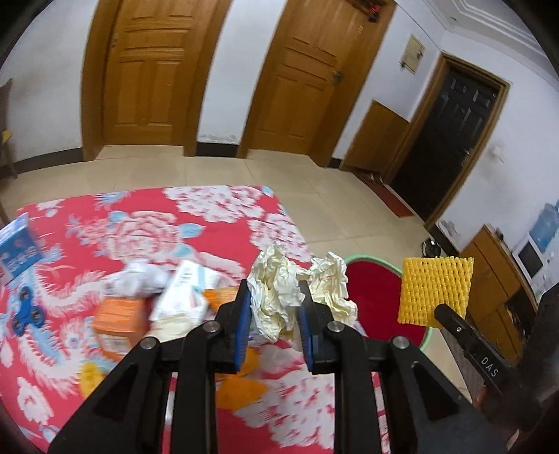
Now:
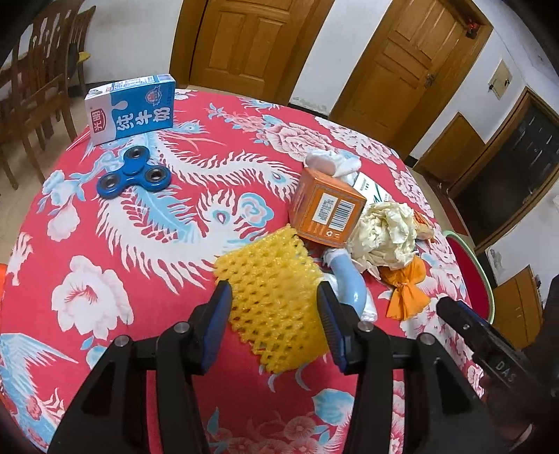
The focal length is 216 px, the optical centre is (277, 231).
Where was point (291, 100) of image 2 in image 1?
[198, 139]
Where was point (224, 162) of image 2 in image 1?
[74, 289]
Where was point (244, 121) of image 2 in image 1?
[91, 231]
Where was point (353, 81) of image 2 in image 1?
[256, 102]
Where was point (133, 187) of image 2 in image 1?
[29, 325]
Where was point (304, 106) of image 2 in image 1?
[213, 141]
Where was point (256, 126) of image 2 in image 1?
[100, 233]
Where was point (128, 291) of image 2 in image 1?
[46, 398]
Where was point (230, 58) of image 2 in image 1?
[135, 109]
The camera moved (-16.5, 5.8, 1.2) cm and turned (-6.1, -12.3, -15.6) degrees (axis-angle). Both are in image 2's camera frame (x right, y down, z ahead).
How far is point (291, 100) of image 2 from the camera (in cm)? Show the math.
In image 1: (198, 139)
Lens distortion: too large to triangulate
Depth by eye ≈ 146.7 cm
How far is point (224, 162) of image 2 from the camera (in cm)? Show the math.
In image 1: (74, 289)
Lens distortion: too large to triangulate
Depth by eye ≈ 21.1 cm
